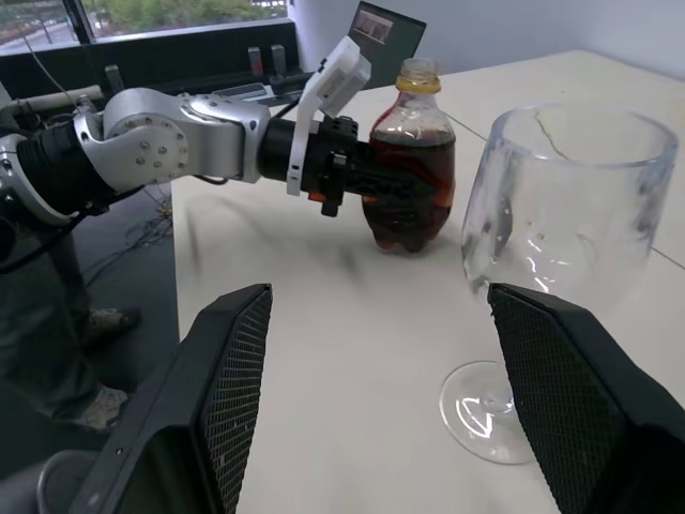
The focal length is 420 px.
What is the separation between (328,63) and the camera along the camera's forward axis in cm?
28.4

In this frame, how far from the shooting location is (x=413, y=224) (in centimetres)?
33.9

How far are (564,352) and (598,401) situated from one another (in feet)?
0.033

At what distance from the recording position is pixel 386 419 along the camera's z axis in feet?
0.826

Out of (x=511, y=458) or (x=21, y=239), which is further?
(x=21, y=239)

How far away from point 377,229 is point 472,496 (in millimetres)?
209

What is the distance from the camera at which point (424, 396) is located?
0.860ft

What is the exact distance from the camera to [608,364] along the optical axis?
0.214 feet

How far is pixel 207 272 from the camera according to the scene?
0.358m

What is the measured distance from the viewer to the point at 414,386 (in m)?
0.268

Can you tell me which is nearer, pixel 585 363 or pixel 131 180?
pixel 585 363

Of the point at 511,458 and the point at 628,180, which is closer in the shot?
the point at 628,180

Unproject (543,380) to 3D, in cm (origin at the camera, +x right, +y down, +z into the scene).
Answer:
(3.8, 2.2, 7.8)

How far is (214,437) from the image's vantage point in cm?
6.2

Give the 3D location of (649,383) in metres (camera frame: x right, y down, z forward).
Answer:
(0.046, 0.018, 0.062)

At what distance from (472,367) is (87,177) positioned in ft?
0.996

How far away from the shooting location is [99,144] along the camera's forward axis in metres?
0.287

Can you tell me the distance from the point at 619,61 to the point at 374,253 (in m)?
0.696

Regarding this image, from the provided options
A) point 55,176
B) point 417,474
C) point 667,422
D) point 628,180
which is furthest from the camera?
point 55,176

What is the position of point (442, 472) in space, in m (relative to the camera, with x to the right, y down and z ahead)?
(0.055, 0.115, 0.226)

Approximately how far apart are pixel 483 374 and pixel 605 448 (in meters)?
0.218

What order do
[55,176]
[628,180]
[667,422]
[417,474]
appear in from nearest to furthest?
[667,422], [628,180], [417,474], [55,176]

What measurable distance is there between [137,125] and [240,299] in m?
0.254
